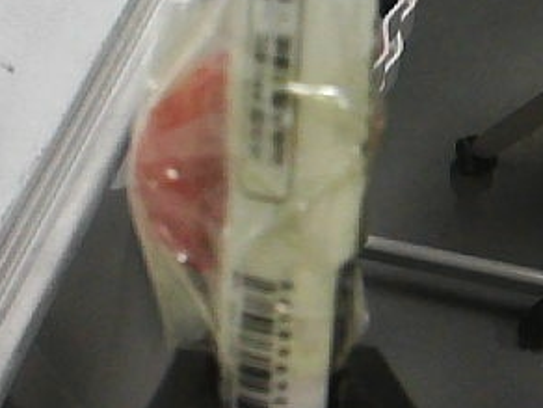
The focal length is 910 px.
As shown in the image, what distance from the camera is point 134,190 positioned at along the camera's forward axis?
114mm

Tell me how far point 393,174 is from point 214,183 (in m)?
1.131

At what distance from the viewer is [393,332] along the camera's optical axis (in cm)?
111.7

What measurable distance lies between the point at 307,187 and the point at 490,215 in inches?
44.49

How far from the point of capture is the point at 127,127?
25.8 cm

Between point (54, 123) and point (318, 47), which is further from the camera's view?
point (54, 123)

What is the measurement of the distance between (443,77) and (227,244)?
1238mm

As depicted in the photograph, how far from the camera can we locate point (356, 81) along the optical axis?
3.77 inches

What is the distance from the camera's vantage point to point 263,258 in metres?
0.099

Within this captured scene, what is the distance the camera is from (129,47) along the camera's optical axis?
0.270m

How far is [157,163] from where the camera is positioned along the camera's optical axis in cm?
11.0

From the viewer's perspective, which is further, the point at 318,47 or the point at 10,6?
the point at 10,6

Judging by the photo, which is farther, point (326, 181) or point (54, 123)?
point (54, 123)

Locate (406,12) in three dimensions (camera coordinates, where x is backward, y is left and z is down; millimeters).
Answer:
(-502, -75, -106)

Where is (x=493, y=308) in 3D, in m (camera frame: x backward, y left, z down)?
(-1.130, -0.272, 0.127)

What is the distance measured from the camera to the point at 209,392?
0.099m

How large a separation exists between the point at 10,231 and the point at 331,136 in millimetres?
156

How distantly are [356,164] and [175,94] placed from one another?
2.4 centimetres

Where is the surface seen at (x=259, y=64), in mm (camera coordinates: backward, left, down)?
(-95, 1, -15)

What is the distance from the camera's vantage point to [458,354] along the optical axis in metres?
1.102
